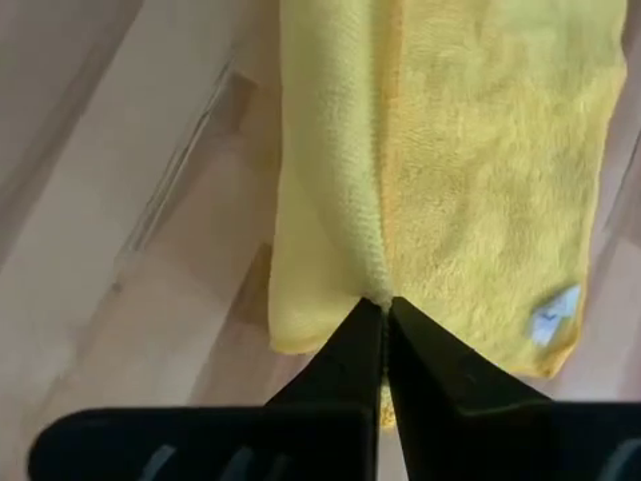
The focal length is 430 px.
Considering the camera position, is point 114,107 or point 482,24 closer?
point 114,107

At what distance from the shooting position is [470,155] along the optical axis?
220 millimetres

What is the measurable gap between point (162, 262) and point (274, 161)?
66 millimetres

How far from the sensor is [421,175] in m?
0.21

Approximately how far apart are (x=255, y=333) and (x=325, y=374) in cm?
13.6

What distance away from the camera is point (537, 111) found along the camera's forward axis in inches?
8.97

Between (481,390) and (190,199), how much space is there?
158 mm

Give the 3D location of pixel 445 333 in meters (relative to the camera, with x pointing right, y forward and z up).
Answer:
(0.024, 0.082, -0.018)

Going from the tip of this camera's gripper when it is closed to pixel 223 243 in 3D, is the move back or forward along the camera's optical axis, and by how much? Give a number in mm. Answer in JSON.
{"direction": "forward", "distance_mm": 87}

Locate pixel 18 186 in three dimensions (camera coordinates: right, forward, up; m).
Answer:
(-0.119, 0.176, 0.021)

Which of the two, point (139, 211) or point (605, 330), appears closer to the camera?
point (139, 211)

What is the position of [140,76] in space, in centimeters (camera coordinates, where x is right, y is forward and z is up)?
(-7.6, 18.7, 6.9)

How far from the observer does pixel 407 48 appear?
20.7 centimetres

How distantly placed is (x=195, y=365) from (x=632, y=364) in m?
0.25

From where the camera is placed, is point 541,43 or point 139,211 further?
point 541,43

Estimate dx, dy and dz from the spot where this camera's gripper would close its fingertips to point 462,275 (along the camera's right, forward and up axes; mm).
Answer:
(57, 111, 1)

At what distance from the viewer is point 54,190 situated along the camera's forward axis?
0.588 ft

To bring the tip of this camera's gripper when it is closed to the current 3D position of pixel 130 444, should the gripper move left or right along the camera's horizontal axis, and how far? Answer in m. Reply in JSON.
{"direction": "left", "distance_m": 0.032}

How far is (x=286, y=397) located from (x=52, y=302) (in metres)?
0.16

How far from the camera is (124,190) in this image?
0.608 feet

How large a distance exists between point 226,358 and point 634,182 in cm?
25.4

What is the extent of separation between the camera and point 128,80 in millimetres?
186

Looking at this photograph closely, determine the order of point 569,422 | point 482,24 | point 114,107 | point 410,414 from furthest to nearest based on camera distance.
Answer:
1. point 482,24
2. point 114,107
3. point 410,414
4. point 569,422

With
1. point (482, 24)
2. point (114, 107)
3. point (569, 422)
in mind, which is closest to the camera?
point (569, 422)

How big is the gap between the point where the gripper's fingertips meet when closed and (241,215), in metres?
0.11

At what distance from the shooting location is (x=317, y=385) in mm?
64

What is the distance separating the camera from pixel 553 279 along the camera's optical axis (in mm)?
235
